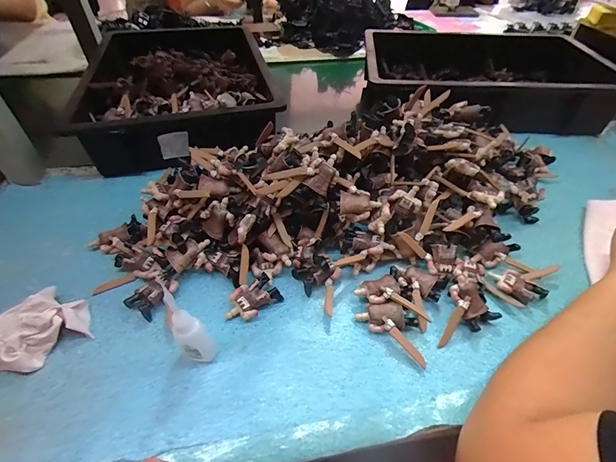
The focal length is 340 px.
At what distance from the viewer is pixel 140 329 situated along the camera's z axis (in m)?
0.347

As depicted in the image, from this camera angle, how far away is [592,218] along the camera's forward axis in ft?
1.467

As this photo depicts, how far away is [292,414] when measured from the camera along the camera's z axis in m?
0.293

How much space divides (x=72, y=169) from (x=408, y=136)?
1.687 ft

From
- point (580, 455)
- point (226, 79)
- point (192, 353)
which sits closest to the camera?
point (580, 455)

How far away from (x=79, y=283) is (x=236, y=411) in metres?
0.241

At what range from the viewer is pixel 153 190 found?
419mm

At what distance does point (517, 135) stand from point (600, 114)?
0.137 m

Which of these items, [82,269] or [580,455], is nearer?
[580,455]

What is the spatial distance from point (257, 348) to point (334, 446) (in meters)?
0.109

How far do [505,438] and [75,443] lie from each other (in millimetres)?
333

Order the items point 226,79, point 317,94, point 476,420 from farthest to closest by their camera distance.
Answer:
point 317,94
point 226,79
point 476,420

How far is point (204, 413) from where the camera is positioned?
294mm

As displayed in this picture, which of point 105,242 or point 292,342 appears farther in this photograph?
point 105,242

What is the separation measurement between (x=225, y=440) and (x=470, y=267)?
0.308 metres

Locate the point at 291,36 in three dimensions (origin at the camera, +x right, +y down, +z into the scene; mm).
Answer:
(-45, -533, 925)

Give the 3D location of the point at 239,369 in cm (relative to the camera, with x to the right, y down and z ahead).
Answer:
(-6.5, 13.1, 31.9)

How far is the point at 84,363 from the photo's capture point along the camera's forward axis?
0.323 metres

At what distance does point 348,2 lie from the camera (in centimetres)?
88.2

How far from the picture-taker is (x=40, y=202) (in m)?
0.479

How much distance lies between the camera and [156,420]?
11.39 inches

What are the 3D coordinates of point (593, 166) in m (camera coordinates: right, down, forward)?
(0.465, -0.105, 0.548)

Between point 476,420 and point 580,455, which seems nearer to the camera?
point 580,455
